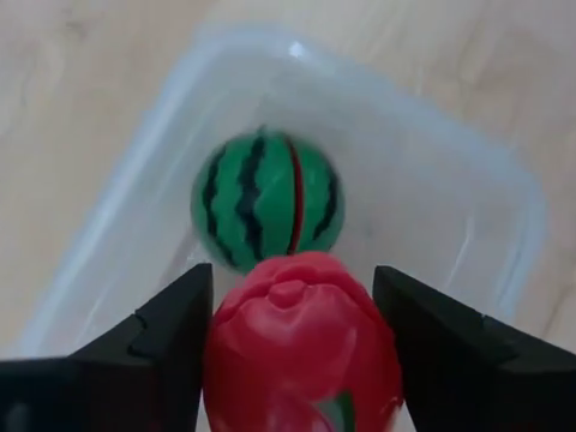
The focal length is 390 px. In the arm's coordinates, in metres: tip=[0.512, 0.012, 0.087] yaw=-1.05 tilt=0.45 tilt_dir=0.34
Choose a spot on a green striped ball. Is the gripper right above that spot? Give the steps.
Green striped ball: at (267, 199)
Where the gripper would land: (302, 287)
Gap right in the image ≈ -0.008 m
Gap up in the image ≈ 0.028 m
Image right, in the arm's axes = (cos(yaw), sin(yaw)) = (cos(-1.05), sin(-1.05)) = (0.498, -0.867)
Image up, in the arm's axes = (-sin(yaw), cos(yaw)) = (0.867, 0.498)
Move = gap right × image right + gap up × image up = -0.008 × (0.498, -0.867) + 0.028 × (0.867, 0.498) = (0.020, 0.021) m
New position = tip + move = (0.512, 0.012) + (0.020, 0.021) = (0.532, 0.033) m
Distance to move = √(0.020² + 0.021²) = 0.029 m
Lined up (within 0.02 m)? 0.029 ≥ 0.02, so no
